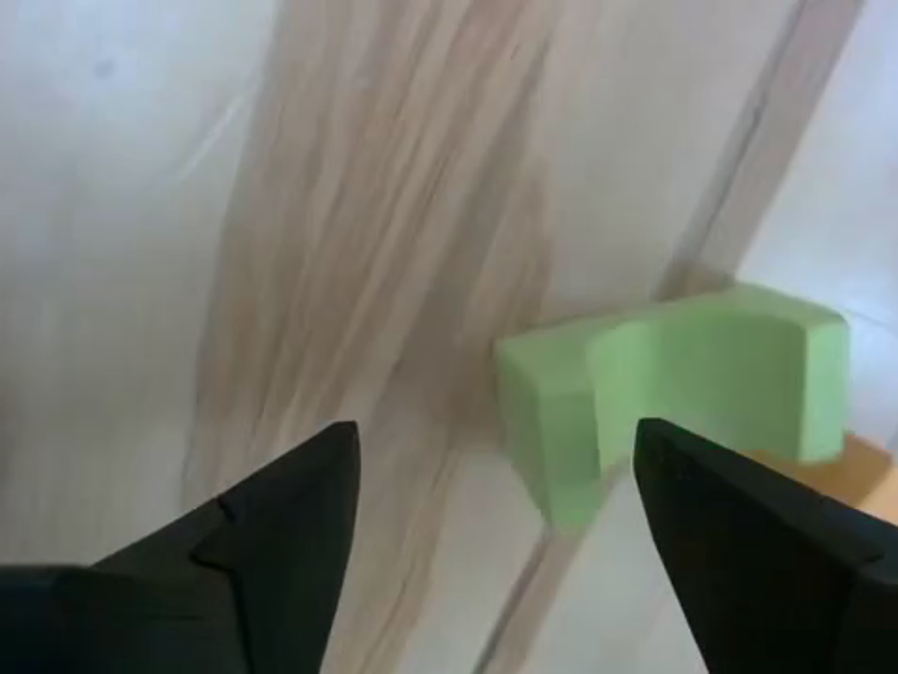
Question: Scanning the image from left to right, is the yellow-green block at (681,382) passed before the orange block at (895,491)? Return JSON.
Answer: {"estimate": "yes"}

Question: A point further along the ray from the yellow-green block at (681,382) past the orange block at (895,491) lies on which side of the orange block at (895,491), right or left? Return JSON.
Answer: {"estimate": "right"}

